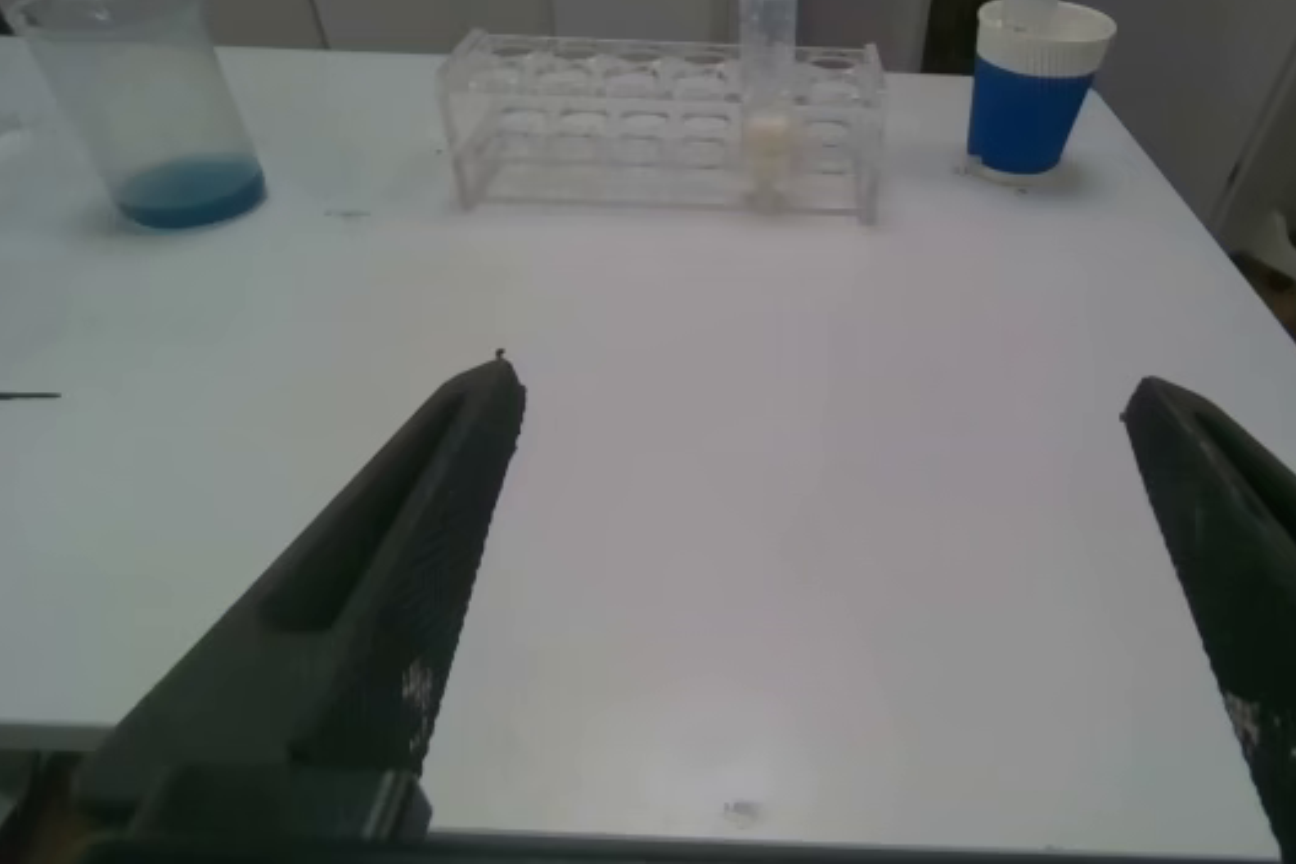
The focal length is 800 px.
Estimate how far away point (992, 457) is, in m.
0.319
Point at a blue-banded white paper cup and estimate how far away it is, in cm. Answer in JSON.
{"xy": [1039, 67], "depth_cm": 44.4}
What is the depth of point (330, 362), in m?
0.353
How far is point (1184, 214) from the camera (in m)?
0.476
